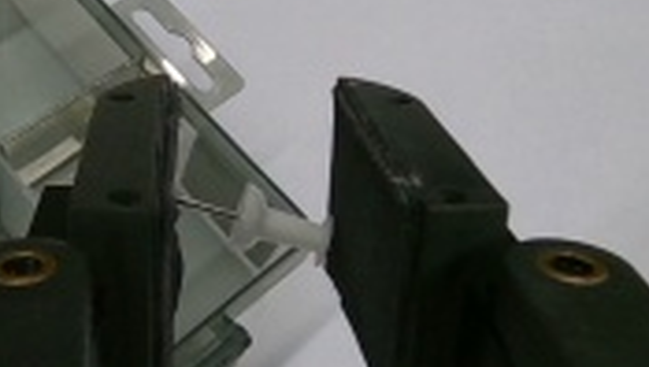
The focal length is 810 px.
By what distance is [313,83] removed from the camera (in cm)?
26.7

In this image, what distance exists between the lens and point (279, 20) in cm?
27.4

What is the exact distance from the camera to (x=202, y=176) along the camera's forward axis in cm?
21.6

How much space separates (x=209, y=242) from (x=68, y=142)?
50 millimetres

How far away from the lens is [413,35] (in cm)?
29.0

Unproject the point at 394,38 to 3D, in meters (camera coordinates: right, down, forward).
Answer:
(0.023, -0.051, 0.286)

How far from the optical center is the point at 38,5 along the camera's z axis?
229 mm

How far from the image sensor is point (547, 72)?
301 mm

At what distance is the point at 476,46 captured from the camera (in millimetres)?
296

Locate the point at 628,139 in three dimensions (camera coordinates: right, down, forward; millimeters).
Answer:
(104, -16, 298)

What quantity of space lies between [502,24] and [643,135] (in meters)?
0.06

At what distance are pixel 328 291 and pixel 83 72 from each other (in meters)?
0.10

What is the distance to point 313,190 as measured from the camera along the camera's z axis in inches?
9.80

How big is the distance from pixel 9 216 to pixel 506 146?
6.43 inches

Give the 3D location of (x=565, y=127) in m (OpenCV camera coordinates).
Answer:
(0.081, -0.019, 0.292)

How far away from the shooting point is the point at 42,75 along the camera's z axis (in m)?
0.24
